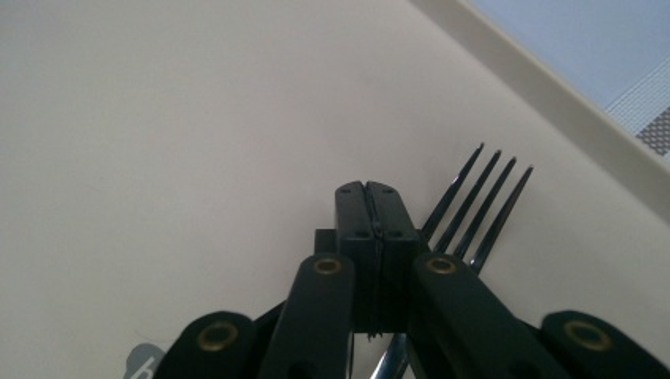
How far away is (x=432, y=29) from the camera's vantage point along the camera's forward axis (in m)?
0.154

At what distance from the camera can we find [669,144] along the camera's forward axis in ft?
0.435

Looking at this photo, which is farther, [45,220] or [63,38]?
[63,38]

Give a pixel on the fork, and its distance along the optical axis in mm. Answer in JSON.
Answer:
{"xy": [462, 212], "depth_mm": 129}

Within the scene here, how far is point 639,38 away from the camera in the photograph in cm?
14.8

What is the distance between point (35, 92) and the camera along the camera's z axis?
0.542 ft

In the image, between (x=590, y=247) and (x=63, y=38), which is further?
(x=63, y=38)

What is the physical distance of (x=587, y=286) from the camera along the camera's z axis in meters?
0.118

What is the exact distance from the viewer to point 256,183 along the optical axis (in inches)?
5.55

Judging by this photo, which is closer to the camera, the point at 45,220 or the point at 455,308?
the point at 455,308

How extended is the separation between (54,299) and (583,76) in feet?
0.768

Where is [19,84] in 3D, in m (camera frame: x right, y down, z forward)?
(-0.154, -0.051, 0.167)

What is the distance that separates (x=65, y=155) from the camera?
15.3cm

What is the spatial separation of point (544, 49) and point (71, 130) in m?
0.216

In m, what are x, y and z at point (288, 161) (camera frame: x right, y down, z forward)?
(-0.019, -0.011, 0.142)

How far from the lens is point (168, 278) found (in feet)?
0.434

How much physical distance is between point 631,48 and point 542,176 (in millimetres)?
75

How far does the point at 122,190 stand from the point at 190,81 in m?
0.057
